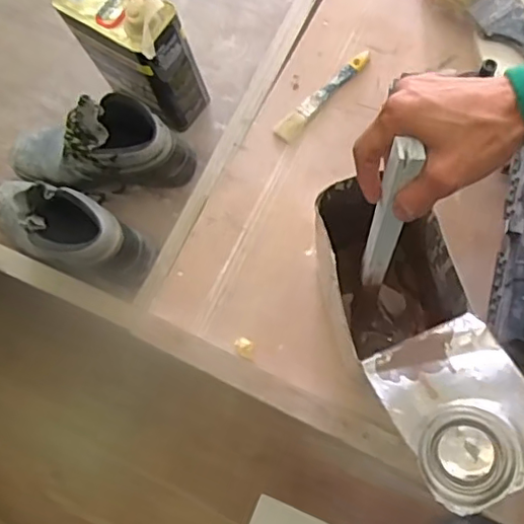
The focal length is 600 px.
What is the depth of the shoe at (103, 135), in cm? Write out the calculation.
Opposite edges: (12, 165), (196, 155)
Real span across the line of sight ~ 29.3 cm
Span in pixels = sqrt((196 - 12)**2 + (165 - 155)**2) = 184 px
Depth = focal length * real span / span in pixels = 600 * 29.3 / 184 = 95.5 cm
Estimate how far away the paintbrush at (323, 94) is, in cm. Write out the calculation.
Opposite edges: (279, 139), (368, 50)
Real span across the line of sight ~ 17.3 cm
Span in pixels = sqrt((368 - 279)**2 + (139 - 50)**2) = 126 px
Depth = focal length * real span / span in pixels = 600 * 17.3 / 126 = 82.4 cm
